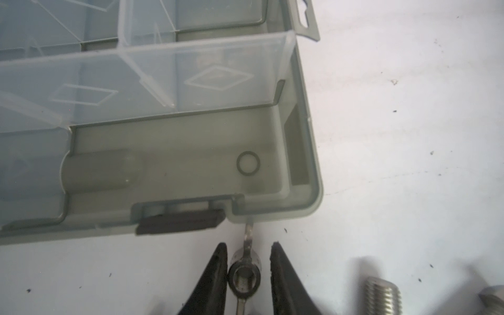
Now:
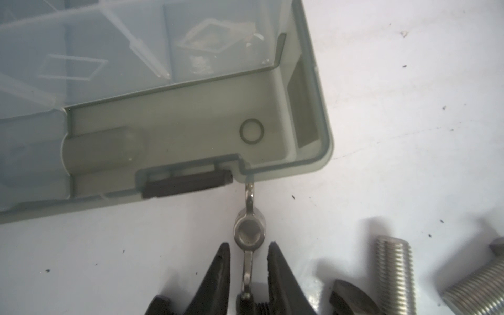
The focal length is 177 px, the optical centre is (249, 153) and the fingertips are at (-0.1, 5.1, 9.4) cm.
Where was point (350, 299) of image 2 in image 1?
out of view
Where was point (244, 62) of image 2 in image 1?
[246, 99]
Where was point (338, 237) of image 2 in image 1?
[329, 275]
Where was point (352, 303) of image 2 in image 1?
out of view
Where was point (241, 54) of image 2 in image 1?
[243, 93]
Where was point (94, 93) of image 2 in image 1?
[101, 115]
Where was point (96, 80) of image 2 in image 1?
[105, 105]
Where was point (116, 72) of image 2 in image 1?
[124, 100]
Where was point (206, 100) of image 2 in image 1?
[208, 130]
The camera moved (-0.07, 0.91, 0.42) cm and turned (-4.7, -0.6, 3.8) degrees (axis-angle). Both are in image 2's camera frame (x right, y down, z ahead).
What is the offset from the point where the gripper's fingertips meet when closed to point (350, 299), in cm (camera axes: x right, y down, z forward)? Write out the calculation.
Same point in image 1: out of view, so can't triangulate
Depth by eye ≈ 8.6 cm
Right of the camera ≈ 4.9 cm
Down from the camera ≈ 6.7 cm
From the fingertips = (right, down, depth) - fingertips = (4.9, 6.7, 8.6) - (-0.1, 5.1, 9.4) = (5.0, 1.6, -0.8) cm
If I closed now, would that point be between the fingertips? maybe
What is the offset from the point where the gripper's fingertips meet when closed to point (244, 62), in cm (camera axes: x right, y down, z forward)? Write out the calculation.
Same point in image 1: (246, 99)
Lens distortion: small, but non-square pixels can throw off triangulation
Depth by eye ≈ 10.6 cm
Right of the camera ≈ -0.3 cm
Down from the camera ≈ -5.1 cm
From the fingertips = (right, down, depth) - fingertips = (-0.3, -5.1, 10.6) - (-0.1, 5.1, 9.4) = (-0.2, -10.2, 1.2) cm
If I closed now, would that point be between the fingertips? no
